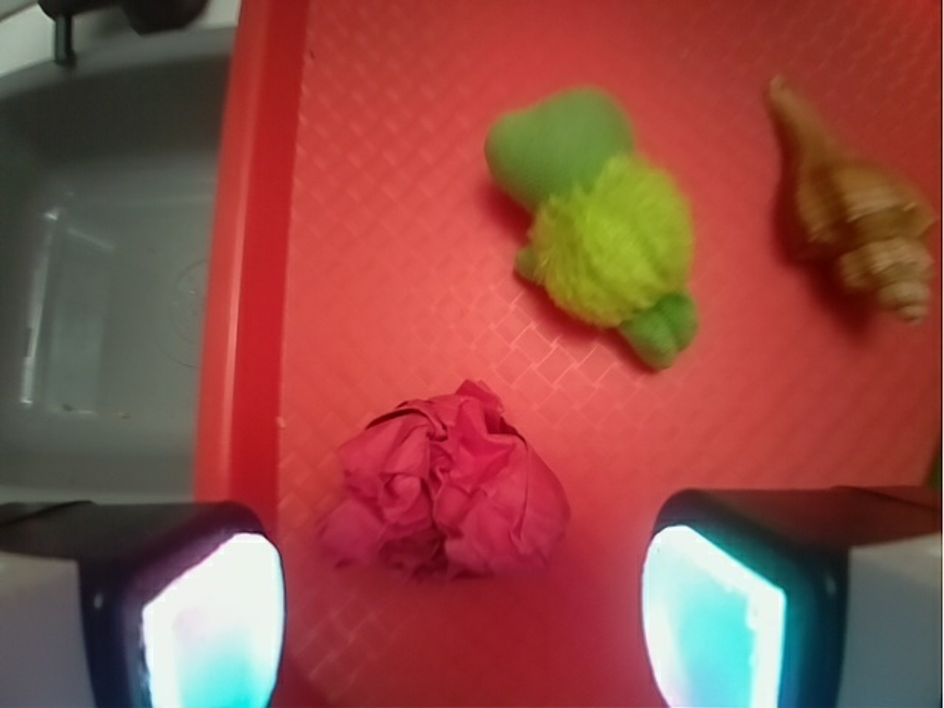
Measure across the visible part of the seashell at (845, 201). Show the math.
Physical size ≈ 2.8 cm
Edge pixels: (806, 248), (875, 165)
Size in the image = √((875 − 806)² + (248 − 165)²) = 108 px
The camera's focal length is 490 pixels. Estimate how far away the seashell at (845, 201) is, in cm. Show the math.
Depth = focal length × physical size / size in the image = 490 × 2.8 / 108 = 12.7 cm
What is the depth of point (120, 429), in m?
0.204
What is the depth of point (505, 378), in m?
0.142
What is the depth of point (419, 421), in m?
0.107
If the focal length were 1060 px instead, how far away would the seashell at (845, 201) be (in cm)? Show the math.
Depth = focal length × physical size / size in the image = 1060 × 2.8 / 108 = 27.5 cm
